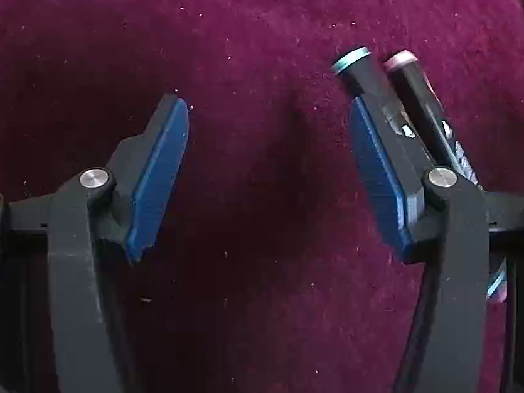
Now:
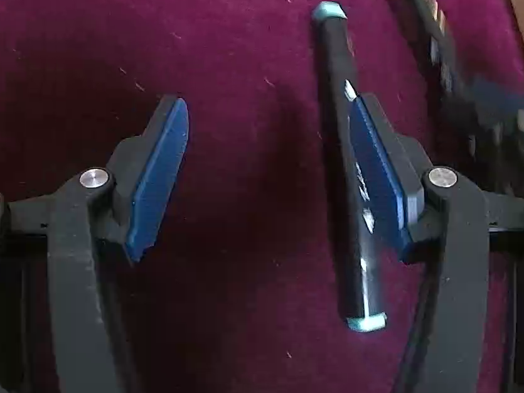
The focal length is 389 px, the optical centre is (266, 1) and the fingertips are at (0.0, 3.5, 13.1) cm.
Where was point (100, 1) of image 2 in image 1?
[151, 15]
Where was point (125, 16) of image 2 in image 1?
[177, 32]
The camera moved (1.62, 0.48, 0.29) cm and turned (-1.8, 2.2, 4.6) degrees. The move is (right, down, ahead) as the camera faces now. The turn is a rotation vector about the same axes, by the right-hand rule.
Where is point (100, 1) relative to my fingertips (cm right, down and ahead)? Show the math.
Same point in image 1: (151, 15)
Lens distortion: too large to triangulate
Depth by eye ~ 15.2 cm
Right of the camera ~ -7.0 cm
Down from the camera ~ 0.0 cm
Offset = (right, down, depth) - fingertips = (-7.0, 0.0, 15.2) - (0.0, 3.5, 13.1) = (-7.0, -3.5, 2.1) cm
Between the fingers? no
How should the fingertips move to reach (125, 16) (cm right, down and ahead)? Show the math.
Same point in image 1: (177, 32)
Lens distortion: too large to triangulate
Depth by eye ~ 15.3 cm
Right of the camera ~ -5.8 cm
Down from the camera ~ 0.6 cm
Offset = (right, down, depth) - fingertips = (-5.8, 0.6, 15.3) - (0.0, 3.5, 13.1) = (-5.8, -2.9, 2.2) cm
Between the fingers? no
